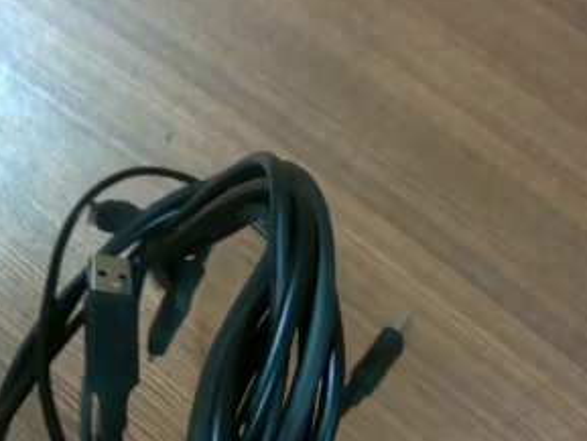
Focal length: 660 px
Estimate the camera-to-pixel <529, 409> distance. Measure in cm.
roughly 29.0 cm
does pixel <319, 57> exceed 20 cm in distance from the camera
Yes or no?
yes
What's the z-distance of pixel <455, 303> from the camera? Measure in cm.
roughly 29.9 cm
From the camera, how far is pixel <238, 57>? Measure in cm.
roughly 32.0 cm
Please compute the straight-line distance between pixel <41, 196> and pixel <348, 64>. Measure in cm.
roughly 15.8 cm
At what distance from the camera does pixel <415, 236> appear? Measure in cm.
roughly 30.5 cm
